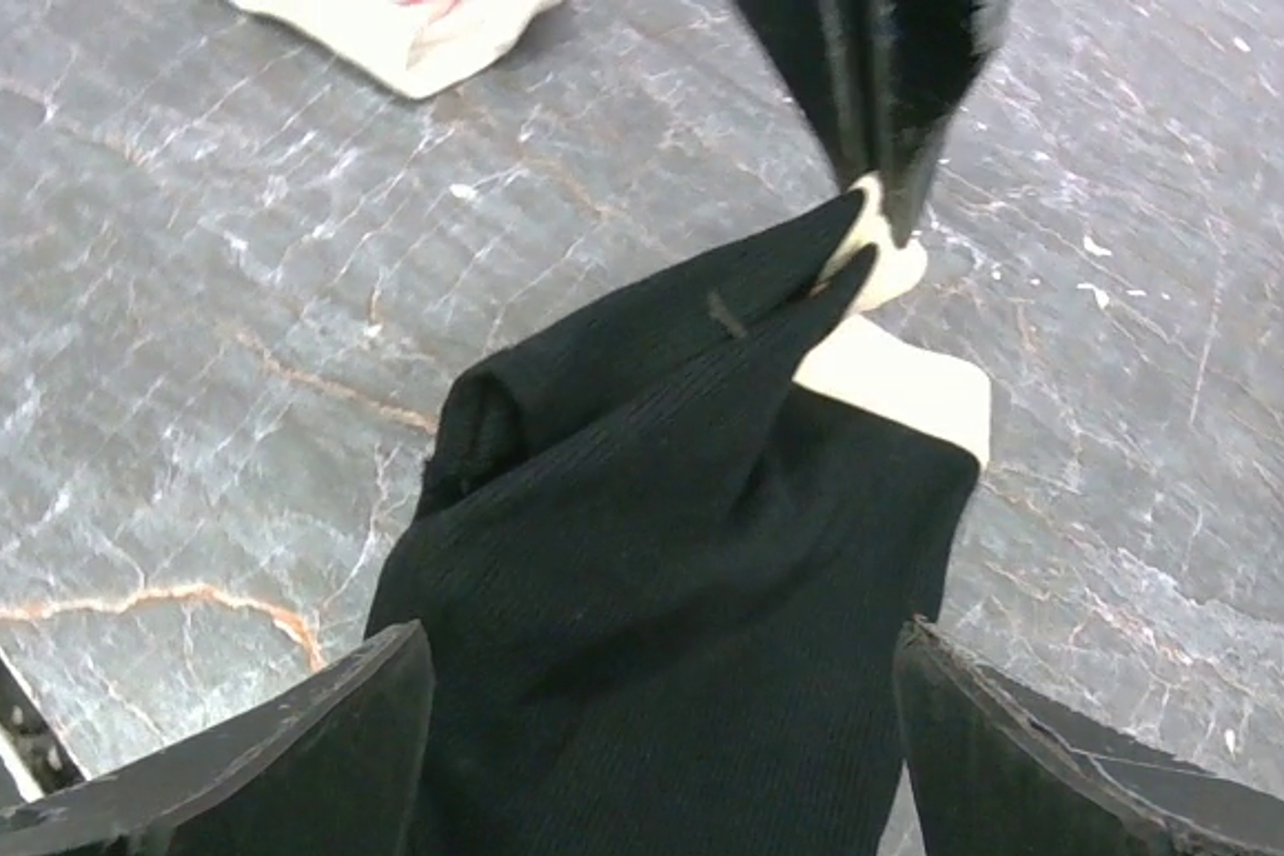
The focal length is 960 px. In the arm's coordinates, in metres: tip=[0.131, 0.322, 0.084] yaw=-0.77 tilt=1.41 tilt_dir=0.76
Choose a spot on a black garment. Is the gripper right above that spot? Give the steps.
Black garment: at (673, 553)
Going straight down, the gripper lands at: (584, 766)
Error right in the picture ≈ 0.015 m
Error up in the picture ≈ 0.044 m
Picture right, in the arm's axes = (cos(yaw), sin(yaw)) = (cos(-0.77), sin(-0.77)) = (0.718, -0.696)
Picture up, in the arm's axes = (-sin(yaw), cos(yaw)) = (0.696, 0.718)
Move = error right × picture right + error up × picture up = 0.015 × (0.718, -0.696) + 0.044 × (0.696, 0.718) = (0.041, 0.021) m
Goal = tip + move = (0.131, 0.322) + (0.041, 0.021) = (0.172, 0.343) m
Distance to move = √(0.041² + 0.021²) = 0.046 m
Lined up (within 0.02 m)? 0.046 ≥ 0.02, so no
